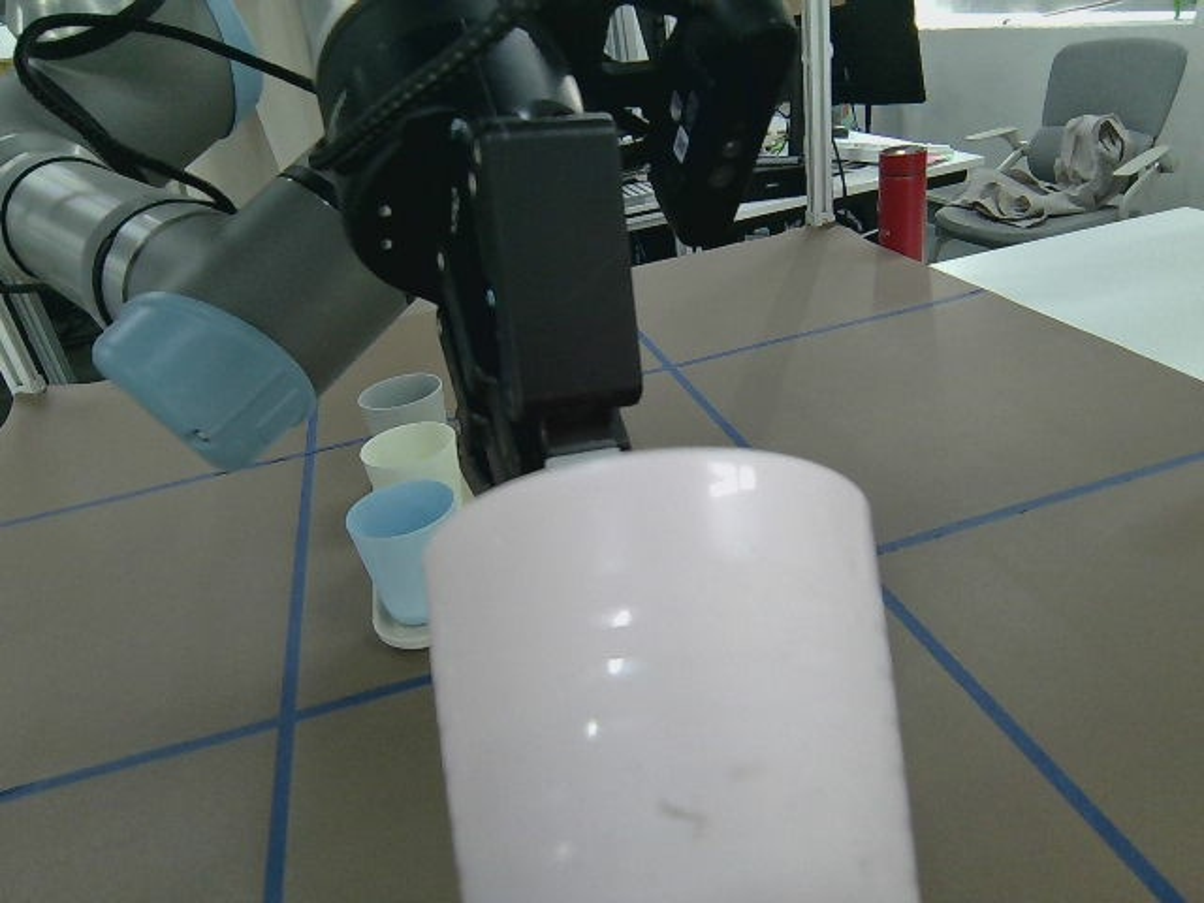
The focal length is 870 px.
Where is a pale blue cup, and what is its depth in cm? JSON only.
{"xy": [396, 522], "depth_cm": 63.3}
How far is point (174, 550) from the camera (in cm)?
77.2
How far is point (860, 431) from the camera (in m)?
0.785
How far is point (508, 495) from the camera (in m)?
0.139
